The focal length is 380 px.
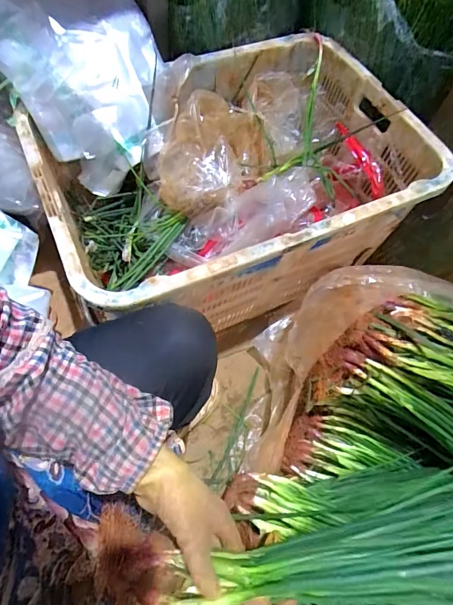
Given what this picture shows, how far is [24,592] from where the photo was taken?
352 millimetres

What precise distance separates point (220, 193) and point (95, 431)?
0.531 m

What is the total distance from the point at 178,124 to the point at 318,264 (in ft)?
1.218

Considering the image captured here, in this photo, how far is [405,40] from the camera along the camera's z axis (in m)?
0.728

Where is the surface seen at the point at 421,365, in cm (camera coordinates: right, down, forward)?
(29.8, 9.6, 60.4)

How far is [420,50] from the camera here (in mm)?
746

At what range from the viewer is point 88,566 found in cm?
41.2

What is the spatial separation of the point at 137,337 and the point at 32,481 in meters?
0.180

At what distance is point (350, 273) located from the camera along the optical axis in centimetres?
67.1

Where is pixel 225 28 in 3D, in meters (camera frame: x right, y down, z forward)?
(-0.003, -0.593, 0.824)

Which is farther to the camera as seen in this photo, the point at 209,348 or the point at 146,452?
the point at 209,348

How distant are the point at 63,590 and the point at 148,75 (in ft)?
2.592

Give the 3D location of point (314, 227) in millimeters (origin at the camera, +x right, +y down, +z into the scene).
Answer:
(130, -112, 580)

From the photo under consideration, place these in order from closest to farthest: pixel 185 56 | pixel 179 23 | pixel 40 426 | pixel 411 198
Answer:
pixel 40 426 < pixel 411 198 < pixel 185 56 < pixel 179 23

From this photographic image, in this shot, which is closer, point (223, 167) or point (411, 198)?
point (411, 198)

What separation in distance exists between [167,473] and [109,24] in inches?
29.93

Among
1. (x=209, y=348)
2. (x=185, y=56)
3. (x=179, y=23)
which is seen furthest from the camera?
(x=179, y=23)

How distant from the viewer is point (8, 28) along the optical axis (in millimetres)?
568

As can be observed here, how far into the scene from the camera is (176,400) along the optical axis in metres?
0.465

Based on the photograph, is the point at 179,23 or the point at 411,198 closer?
the point at 411,198

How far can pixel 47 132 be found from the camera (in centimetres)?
66.6

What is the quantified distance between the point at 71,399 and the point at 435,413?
0.546 meters

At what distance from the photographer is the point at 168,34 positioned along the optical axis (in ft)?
2.951
